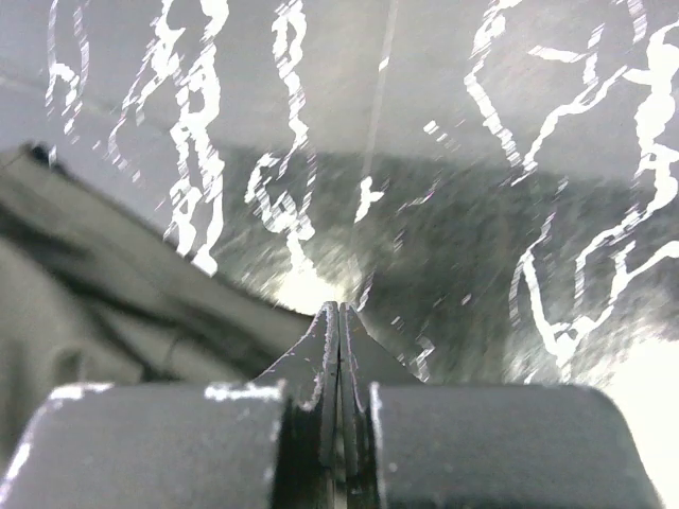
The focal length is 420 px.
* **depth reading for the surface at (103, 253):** 0.20 m
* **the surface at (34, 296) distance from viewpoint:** 0.21 m
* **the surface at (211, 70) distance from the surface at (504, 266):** 0.15 m
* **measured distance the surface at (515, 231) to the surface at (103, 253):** 0.19 m
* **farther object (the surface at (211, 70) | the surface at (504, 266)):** the surface at (211, 70)
